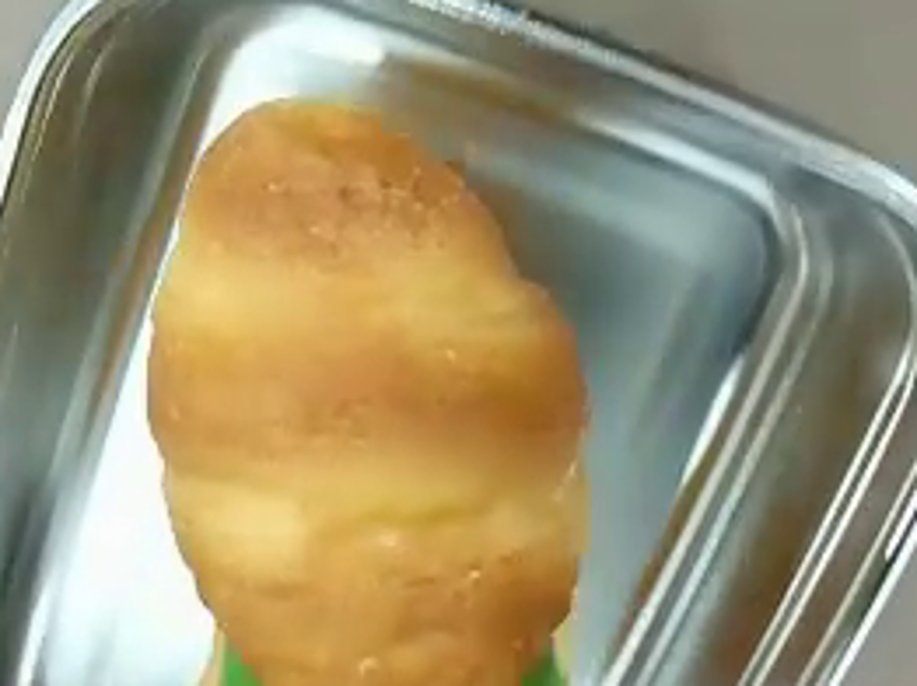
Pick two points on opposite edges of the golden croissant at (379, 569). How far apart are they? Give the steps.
Actual span ≈ 3.5 cm
Endpoints: (211, 605), (584, 527)
Apparent span = √((584 - 211)² + (605 - 527)²) = 381 px
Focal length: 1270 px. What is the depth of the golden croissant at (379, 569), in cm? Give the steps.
Depth = focal length · actual span / apparent span = 1270 · 3.5 / 381 = 11.7 cm
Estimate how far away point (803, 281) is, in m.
0.20
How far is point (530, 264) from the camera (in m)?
0.20
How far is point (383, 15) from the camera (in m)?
0.19
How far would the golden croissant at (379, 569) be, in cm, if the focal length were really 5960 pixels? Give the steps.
Depth = focal length · actual span / apparent span = 5960 · 3.5 / 381 = 54.8 cm
